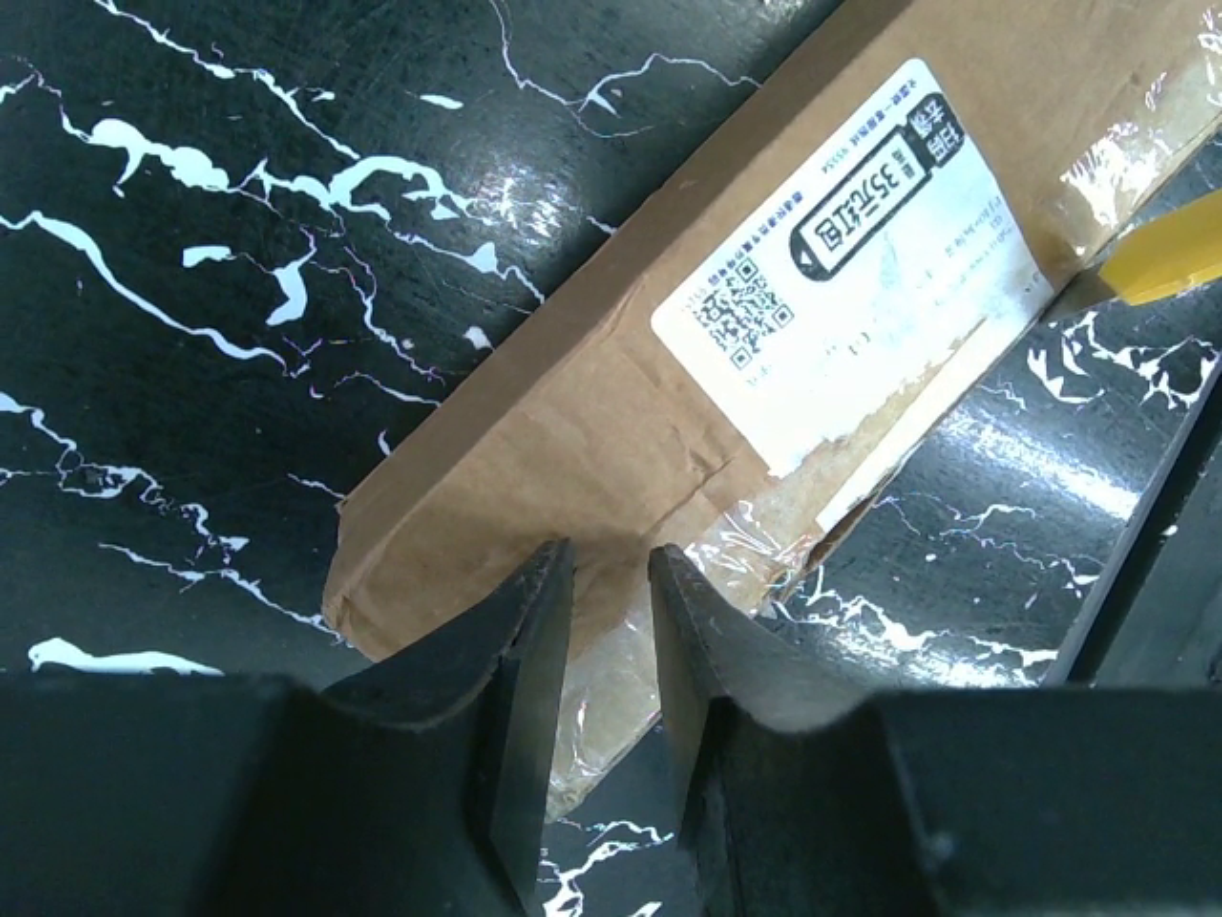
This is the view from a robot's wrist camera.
Estimate depth: the yellow utility knife.
A. 27 cm
B. 14 cm
C. 7 cm
B. 14 cm
Quick one: depth of the box?
A. 7 cm
B. 15 cm
B. 15 cm
Let me know the length of the white label.
A. 8 cm
B. 13 cm
A. 8 cm
